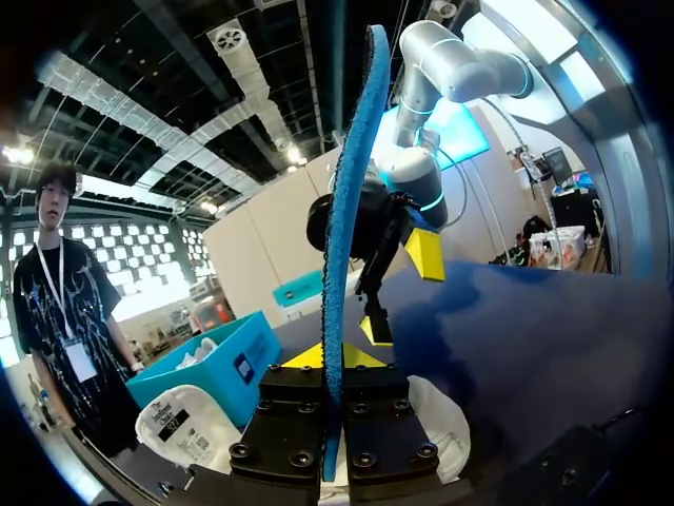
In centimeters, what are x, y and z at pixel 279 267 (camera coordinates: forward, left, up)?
(232.1, 59.0, -9.5)

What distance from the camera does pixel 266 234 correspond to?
2301 mm

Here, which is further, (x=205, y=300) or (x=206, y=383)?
(x=205, y=300)

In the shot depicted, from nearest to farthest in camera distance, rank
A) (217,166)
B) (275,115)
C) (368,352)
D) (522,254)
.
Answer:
(368,352) < (522,254) < (275,115) < (217,166)

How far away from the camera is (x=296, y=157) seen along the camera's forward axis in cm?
703.7

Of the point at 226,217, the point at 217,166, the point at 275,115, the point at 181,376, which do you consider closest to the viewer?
the point at 181,376

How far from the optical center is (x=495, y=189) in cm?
202.1

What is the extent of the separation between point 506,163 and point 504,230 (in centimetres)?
84.8

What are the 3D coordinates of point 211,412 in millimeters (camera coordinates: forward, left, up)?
(124, 98, -122)

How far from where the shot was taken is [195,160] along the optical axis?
17.630 feet

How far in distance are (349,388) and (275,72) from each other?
6384 mm

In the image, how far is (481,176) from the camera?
6.652 ft

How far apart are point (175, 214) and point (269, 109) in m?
5.496

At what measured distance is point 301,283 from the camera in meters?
1.715

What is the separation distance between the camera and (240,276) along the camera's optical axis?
2406 millimetres

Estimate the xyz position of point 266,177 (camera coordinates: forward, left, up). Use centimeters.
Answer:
(766.2, 253.8, 300.4)

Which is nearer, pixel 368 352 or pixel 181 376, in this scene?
pixel 181 376

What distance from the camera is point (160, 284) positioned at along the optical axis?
6.172 m

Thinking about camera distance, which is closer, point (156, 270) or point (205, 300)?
point (205, 300)

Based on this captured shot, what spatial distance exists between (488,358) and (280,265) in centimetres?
223.7

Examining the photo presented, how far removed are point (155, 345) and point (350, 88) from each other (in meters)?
10.045

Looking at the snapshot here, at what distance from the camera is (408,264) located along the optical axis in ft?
6.944

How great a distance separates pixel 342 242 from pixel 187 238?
9.739m
